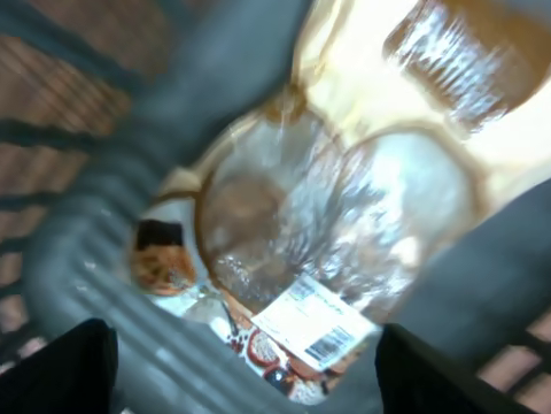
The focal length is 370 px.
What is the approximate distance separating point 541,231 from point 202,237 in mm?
180

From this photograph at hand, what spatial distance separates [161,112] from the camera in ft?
0.612

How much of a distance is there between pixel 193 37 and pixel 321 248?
11.8 cm

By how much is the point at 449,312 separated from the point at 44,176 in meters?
0.224

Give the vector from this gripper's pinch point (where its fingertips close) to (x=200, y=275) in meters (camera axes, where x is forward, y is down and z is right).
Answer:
(0.090, 0.000, -0.028)

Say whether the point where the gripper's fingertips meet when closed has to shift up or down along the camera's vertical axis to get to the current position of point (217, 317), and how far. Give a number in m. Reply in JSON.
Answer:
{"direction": "down", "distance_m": 0.023}

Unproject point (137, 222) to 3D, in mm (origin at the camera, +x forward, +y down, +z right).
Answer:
(204, 9, -78)

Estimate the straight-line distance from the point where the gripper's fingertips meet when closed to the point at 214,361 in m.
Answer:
0.141

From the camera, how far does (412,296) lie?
218mm

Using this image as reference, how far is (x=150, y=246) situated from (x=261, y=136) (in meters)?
0.077

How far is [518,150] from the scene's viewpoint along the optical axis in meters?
0.194

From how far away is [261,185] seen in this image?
0.185 m

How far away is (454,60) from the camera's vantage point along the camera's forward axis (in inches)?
6.97

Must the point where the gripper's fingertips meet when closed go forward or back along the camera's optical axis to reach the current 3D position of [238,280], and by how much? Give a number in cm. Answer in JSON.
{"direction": "forward", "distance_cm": 9.1}

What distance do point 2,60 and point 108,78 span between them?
0.143 feet

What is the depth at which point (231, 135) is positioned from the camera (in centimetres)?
18.9

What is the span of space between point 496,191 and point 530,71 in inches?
2.25

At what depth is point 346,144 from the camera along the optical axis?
18.0 cm

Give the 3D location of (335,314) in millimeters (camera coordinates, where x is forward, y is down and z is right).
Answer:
(188, 53, 29)

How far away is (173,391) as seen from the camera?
0.730ft

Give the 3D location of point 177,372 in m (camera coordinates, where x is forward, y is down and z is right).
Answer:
(0.220, 0.100, -0.060)

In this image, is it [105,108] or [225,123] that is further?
[225,123]

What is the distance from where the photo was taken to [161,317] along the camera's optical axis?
0.697ft

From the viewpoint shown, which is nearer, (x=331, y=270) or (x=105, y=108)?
(x=105, y=108)

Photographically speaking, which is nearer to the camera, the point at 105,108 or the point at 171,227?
the point at 105,108
